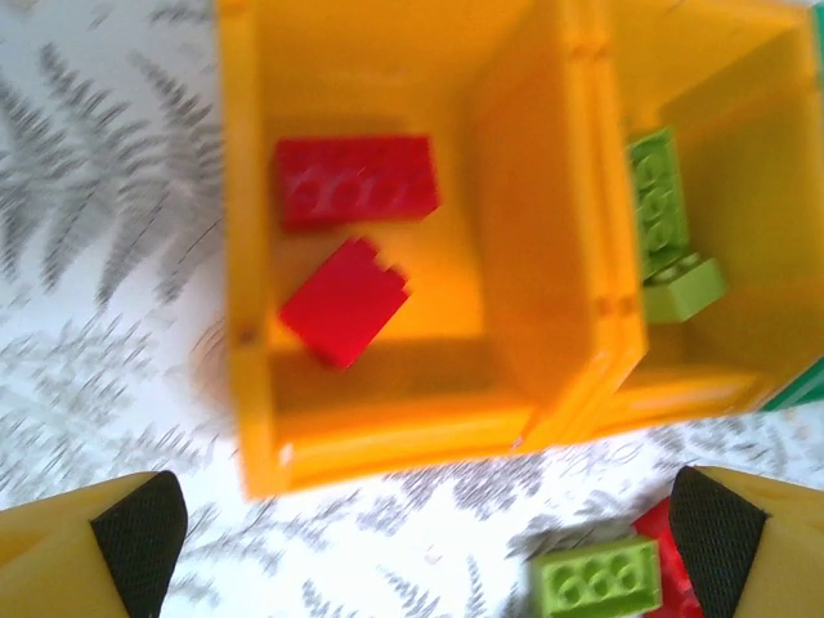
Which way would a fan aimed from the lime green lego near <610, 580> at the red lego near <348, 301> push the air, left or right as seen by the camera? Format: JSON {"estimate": "left"}
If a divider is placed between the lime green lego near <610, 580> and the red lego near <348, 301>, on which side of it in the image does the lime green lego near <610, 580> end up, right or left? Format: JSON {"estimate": "right"}
